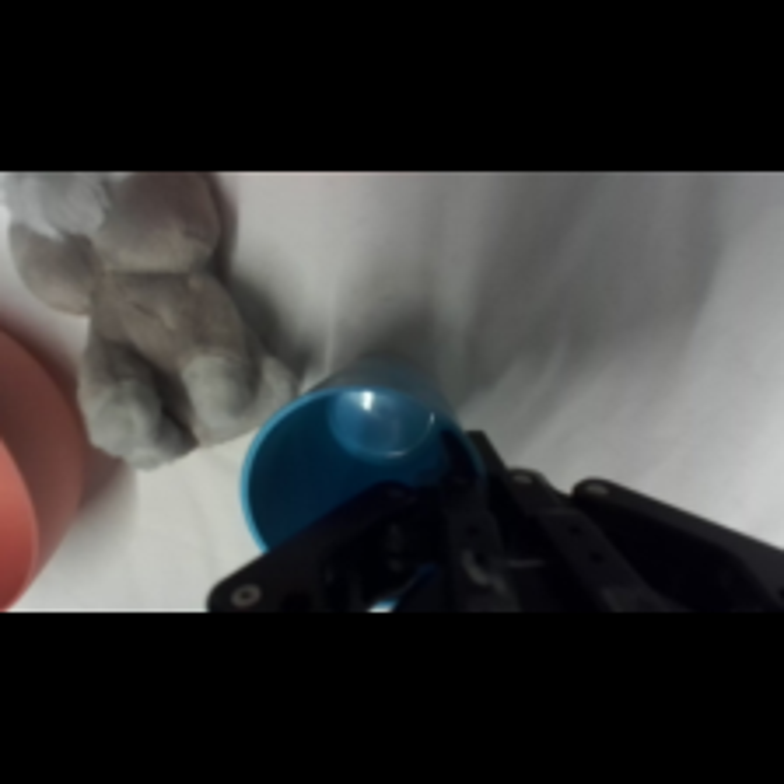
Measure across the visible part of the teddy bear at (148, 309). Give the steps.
Actual size ~ 8.8 cm
Edge pixels: (102, 204), (206, 442)
Apparent size = sqrt((206 - 102)**2 + (442 - 204)**2) = 260 px
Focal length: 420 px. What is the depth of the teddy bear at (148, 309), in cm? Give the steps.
Distance from the camera = focal length * actual size / apparent size = 420 * 8.8 / 260 = 14.2 cm
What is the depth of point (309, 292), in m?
0.191
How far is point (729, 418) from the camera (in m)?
0.193
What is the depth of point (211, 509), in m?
0.242
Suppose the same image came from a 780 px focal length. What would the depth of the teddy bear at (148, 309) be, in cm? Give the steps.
Distance from the camera = focal length * actual size / apparent size = 780 * 8.8 / 260 = 26.4 cm
